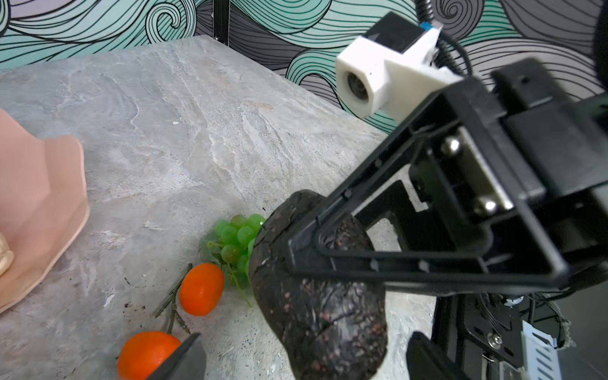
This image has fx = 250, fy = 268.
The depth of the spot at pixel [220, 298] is 0.234 m.
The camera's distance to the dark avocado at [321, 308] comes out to 0.086 m.
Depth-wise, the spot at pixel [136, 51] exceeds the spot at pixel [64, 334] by 0.334 m.
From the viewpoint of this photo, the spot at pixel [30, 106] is 0.362 m away.
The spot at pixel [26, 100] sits 0.369 m from the camera.
